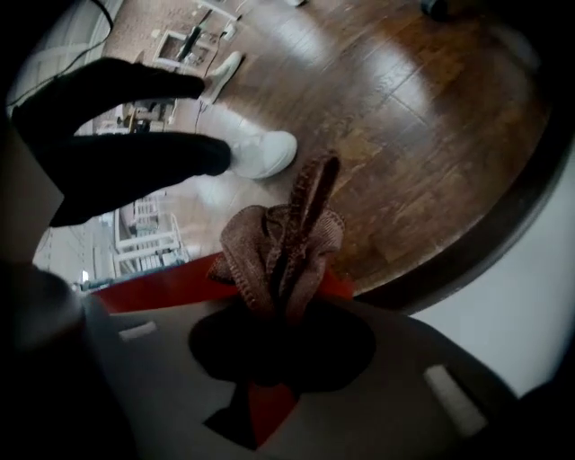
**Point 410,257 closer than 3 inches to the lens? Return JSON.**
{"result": false}

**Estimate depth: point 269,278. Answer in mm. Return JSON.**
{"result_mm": 91}

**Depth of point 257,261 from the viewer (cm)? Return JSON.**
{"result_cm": 9.4}

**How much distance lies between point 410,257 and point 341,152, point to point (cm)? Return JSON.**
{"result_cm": 21.3}

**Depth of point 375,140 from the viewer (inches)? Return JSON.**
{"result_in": 7.0}

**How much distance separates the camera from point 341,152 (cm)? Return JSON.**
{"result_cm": 21.5}

